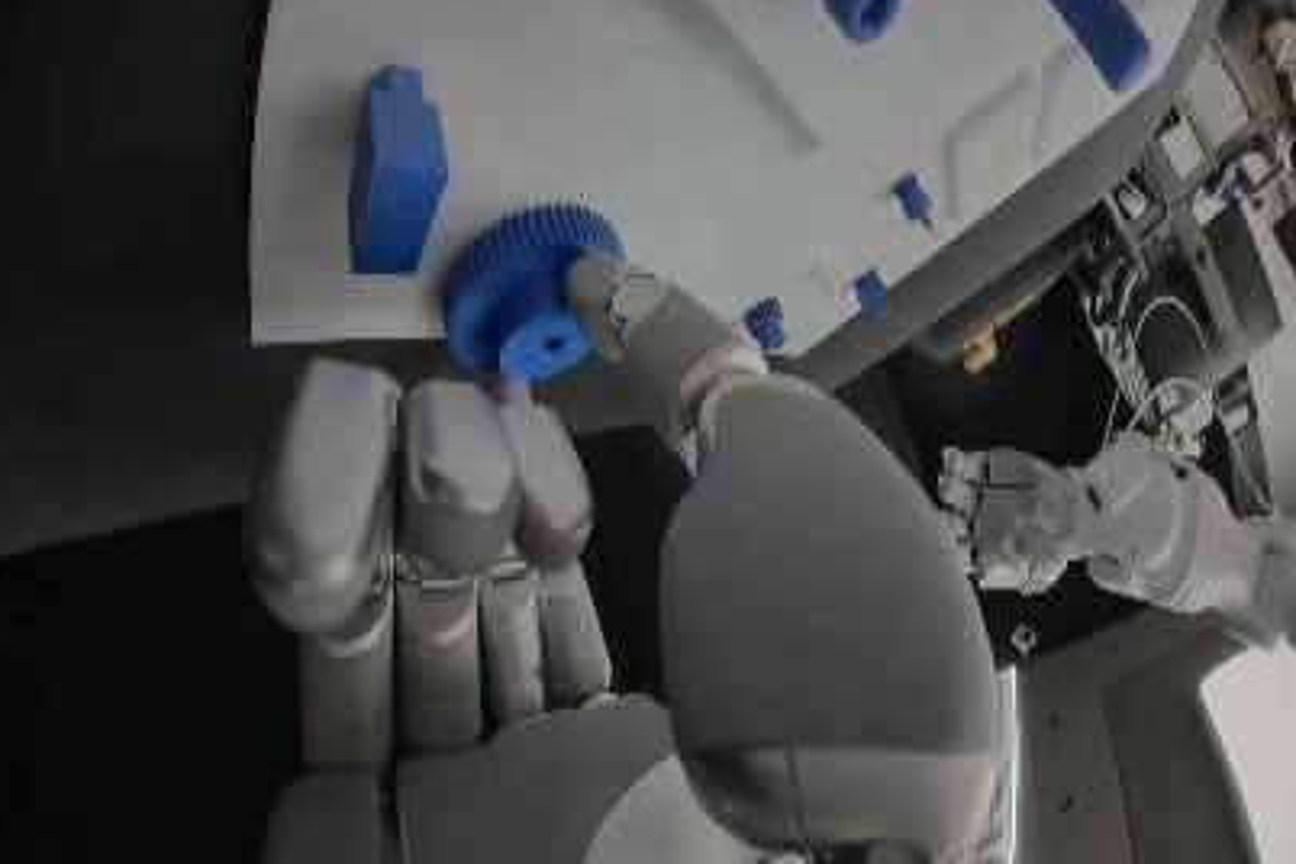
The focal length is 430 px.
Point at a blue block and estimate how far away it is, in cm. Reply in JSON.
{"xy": [401, 146], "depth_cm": 5.6}
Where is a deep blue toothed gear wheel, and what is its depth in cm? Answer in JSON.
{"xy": [507, 307], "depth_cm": 12.5}
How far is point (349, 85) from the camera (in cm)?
6.1
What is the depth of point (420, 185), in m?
0.059
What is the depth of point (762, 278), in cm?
20.5
